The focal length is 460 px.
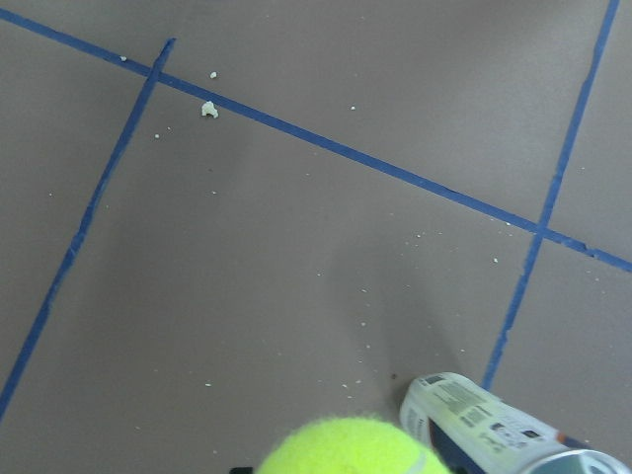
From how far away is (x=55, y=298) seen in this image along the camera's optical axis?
41.1 centimetres

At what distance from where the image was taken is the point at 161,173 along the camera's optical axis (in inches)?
16.76

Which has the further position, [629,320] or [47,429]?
[629,320]

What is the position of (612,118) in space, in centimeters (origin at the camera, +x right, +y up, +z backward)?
(29.8, 12.1, -45.9)

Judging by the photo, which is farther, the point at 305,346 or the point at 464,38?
the point at 464,38

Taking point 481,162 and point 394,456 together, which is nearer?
point 394,456

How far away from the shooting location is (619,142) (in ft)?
1.50

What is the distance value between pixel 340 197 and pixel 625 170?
288mm

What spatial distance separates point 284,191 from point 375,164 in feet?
0.30

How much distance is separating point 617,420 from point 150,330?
44.9cm

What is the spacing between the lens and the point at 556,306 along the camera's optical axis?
0.44 metres

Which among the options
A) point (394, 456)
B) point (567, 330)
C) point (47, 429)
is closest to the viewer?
point (394, 456)

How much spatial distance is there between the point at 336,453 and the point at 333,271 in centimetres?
27.5

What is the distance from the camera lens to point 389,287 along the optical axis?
16.98 inches

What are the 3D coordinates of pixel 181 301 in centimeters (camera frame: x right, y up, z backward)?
(-12.3, -5.7, -41.8)

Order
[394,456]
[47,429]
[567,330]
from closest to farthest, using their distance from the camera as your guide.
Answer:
1. [394,456]
2. [47,429]
3. [567,330]

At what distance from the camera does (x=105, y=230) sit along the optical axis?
1.372ft

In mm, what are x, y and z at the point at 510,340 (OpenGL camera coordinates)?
(184, -96, -435)

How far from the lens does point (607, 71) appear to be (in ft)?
1.52

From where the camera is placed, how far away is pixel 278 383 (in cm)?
41.9

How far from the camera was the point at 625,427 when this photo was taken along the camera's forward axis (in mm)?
437

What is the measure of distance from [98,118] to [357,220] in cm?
26.0

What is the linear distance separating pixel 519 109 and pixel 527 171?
0.206ft
